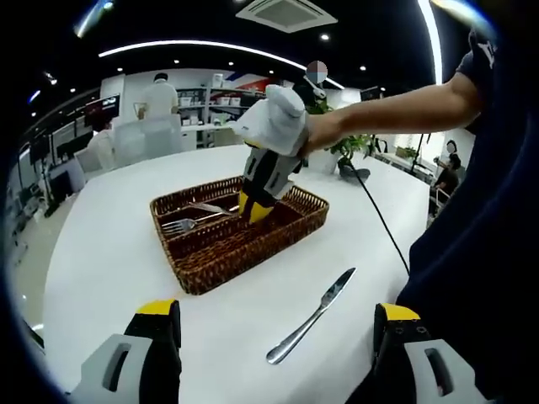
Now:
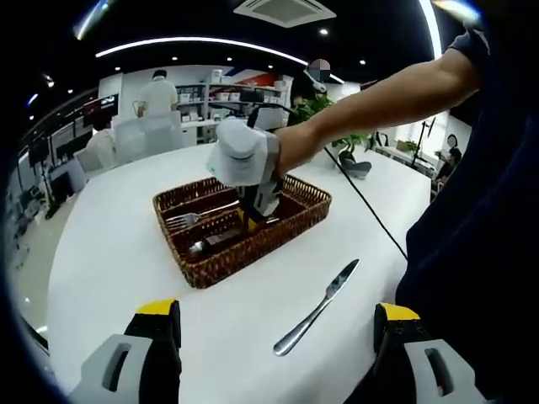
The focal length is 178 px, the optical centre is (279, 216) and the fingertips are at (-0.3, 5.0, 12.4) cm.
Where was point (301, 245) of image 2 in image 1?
[297, 253]
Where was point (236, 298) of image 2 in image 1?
[230, 305]
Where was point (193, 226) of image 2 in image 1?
[188, 232]
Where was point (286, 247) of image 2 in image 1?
[282, 255]
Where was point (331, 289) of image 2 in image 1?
[326, 298]
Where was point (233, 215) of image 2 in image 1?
[229, 222]
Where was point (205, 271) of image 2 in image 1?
[200, 278]
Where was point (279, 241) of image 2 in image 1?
[275, 248]
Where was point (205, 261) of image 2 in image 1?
[199, 268]
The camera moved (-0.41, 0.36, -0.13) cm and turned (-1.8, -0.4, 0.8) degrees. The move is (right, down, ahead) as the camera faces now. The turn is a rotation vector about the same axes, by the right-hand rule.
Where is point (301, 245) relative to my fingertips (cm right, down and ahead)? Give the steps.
Match in image 1: (297, 253)
Lens distortion: small
Without the rotation = (297, 253) rotated by (1.8, 0.4, -0.8) degrees = (299, 247)
Shift in x = 299 - 301 = -2 px, too small to triangulate
Depth by eye ~ 33.1 cm
Right of the camera = (x - centre x) * depth / focal length = (301 - 279) * 33.1 / 178 = 4.1 cm
Down from the camera = (y - centre y) * depth / focal length = (245 - 216) * 33.1 / 178 = 5.4 cm
Offset = (right, down, depth) - fingertips = (4.1, 5.4, 33.1) - (-0.3, 5.0, 12.4) = (4.4, 0.4, 20.7) cm
Between the fingers? no
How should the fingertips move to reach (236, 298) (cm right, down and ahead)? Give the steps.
Match in image 1: (230, 305)
Lens distortion: too large to triangulate
Depth by eye ~ 22.3 cm
Right of the camera ~ -5.9 cm
Down from the camera ~ 11.3 cm
Offset = (right, down, depth) - fingertips = (-5.9, 11.3, 22.3) - (-0.3, 5.0, 12.4) = (-5.6, 6.3, 9.9) cm
Between the fingers? no
